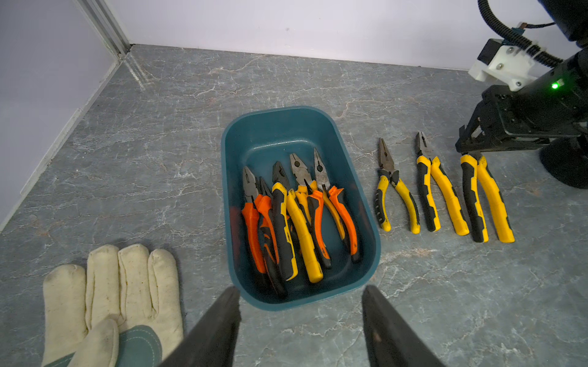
Operator: Would it be wrong to say the gripper is to the left of the cream work glove in the wrist camera image?
Robot: yes
Operator: With the picture turned half a revolution, where would the cream work glove lie relative to the gripper, left or right?
Robot: right
